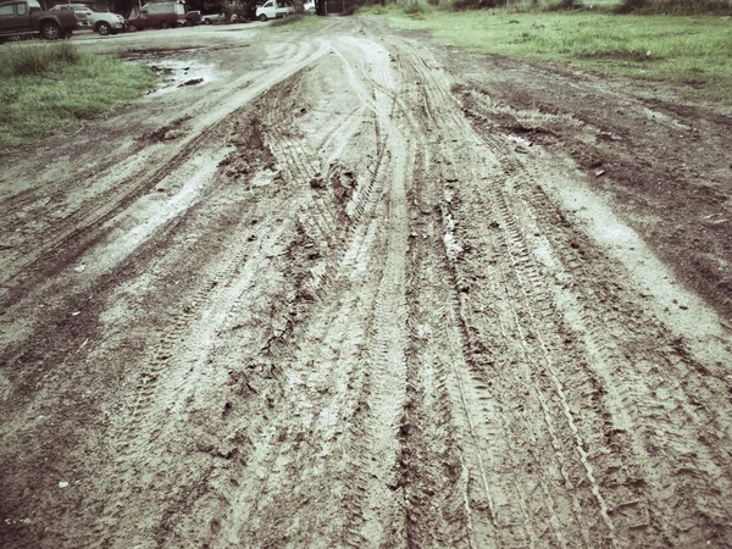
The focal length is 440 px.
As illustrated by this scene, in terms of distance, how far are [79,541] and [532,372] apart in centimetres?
254

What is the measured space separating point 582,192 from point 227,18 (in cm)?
3056

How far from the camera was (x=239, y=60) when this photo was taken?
11.6m

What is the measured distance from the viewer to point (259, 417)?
8.43ft

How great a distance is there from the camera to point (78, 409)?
2641 millimetres

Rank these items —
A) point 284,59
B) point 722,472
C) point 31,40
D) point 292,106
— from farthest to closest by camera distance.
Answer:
point 31,40 → point 284,59 → point 292,106 → point 722,472

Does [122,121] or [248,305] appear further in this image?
[122,121]

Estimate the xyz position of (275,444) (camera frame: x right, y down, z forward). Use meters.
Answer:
(-0.50, 0.94, 2.43)

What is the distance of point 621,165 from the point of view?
16.3 feet

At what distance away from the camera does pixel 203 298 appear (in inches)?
137

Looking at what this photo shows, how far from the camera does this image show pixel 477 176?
197 inches

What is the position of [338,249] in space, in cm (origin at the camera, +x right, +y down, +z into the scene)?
(-25, -22, 395)

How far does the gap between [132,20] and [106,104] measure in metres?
22.1

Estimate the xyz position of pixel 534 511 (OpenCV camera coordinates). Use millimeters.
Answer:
(799, 1122, 2090)

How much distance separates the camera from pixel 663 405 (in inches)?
97.6

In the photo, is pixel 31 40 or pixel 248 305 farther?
pixel 31 40

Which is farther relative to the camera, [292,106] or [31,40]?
[31,40]

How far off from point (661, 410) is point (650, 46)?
10.1m

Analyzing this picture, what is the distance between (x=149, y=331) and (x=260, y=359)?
91 cm

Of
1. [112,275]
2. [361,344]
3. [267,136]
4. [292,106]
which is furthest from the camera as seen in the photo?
[292,106]

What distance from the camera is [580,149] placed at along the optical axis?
5398 millimetres

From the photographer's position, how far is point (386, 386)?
108 inches

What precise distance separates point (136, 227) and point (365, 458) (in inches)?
134
